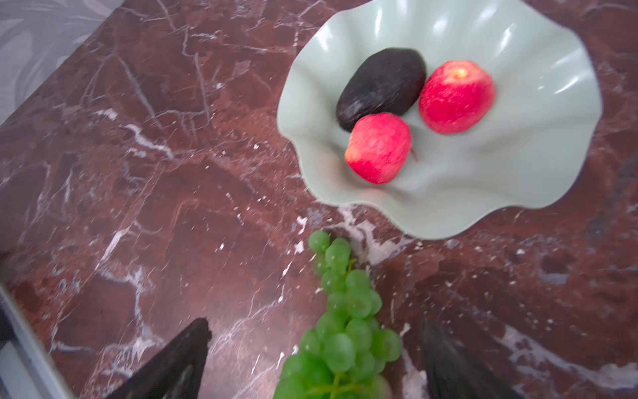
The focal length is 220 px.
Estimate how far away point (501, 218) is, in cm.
19.1
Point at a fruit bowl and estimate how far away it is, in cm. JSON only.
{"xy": [515, 161], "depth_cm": 16.8}
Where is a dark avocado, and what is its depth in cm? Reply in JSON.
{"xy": [384, 87], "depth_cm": 19.8}
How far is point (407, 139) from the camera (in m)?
0.177
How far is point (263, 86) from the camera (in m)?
0.303
